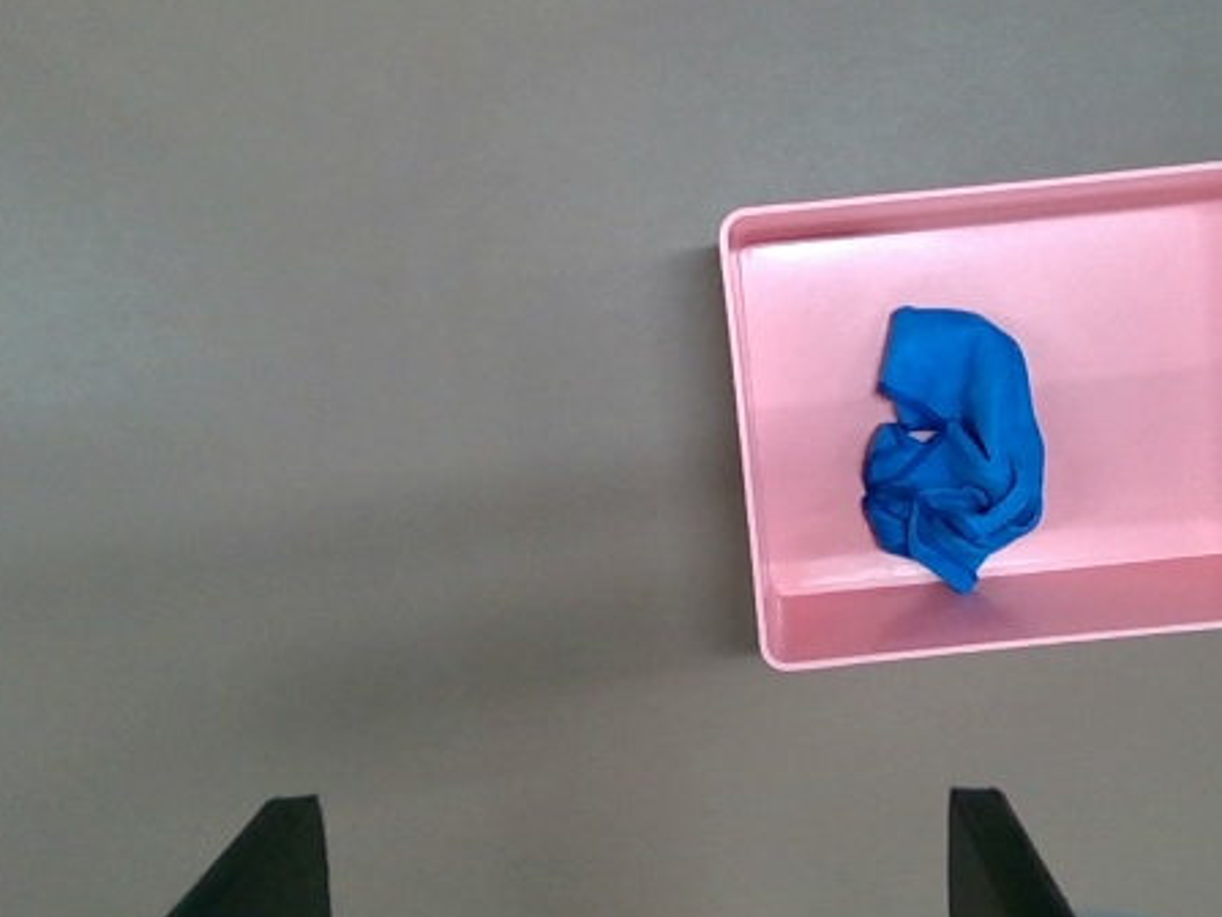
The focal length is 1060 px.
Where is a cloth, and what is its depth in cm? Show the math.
Pixel: (958, 465)
Opposite edges: (937, 573), (982, 318)
Size in the image = sqrt((982 - 937)^2 + (573 - 318)^2) = 259 px
True size: about 15.3 cm
Depth = focal length * true size / size in the image = 1060 * 15.3 / 259 = 62.6 cm
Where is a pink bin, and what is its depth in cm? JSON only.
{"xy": [1182, 301], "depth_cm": 62.5}
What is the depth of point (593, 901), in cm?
68.5
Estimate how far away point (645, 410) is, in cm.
64.0
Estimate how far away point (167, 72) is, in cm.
61.9
